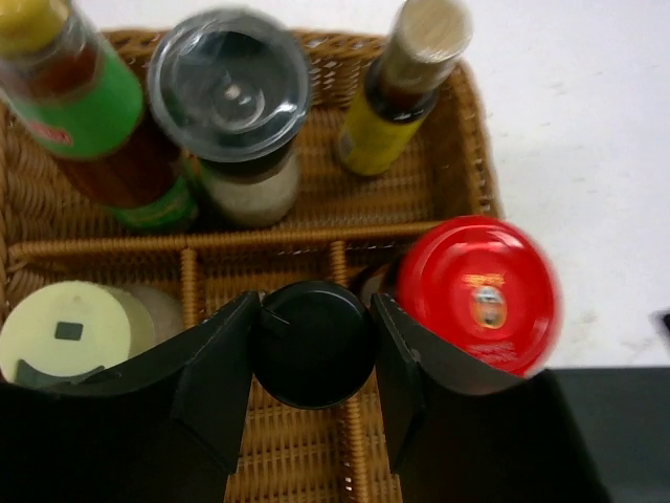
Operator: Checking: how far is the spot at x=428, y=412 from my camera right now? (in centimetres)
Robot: approximately 6.6 cm
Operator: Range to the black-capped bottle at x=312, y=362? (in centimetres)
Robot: approximately 12.6 cm
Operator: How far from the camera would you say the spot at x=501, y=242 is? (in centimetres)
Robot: approximately 15.9 cm
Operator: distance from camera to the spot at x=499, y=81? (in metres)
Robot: approximately 0.345 m
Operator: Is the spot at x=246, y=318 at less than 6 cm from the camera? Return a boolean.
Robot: false
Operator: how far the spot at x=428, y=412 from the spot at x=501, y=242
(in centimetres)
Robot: approximately 11.1 cm
